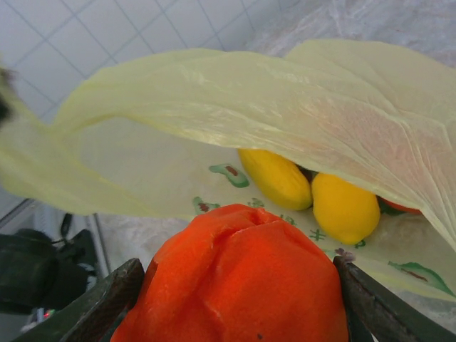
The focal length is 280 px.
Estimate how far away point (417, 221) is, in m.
0.277
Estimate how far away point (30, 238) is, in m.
0.327
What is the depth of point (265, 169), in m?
0.325
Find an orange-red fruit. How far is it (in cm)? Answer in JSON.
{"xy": [239, 278], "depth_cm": 7.3}
